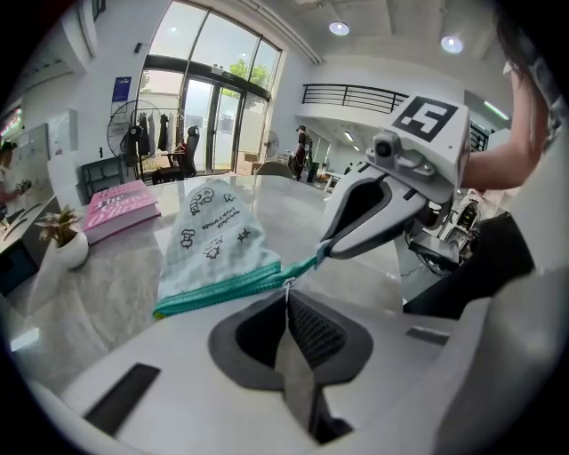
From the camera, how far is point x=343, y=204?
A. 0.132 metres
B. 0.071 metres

A

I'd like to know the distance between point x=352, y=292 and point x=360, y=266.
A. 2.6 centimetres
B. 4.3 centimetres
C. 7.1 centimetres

C

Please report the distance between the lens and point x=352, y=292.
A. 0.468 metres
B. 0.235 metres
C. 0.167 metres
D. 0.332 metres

C

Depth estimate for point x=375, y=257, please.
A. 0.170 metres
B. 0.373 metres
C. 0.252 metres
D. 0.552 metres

C

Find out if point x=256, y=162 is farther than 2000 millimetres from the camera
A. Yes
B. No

A

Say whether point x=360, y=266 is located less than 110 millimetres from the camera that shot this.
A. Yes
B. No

B

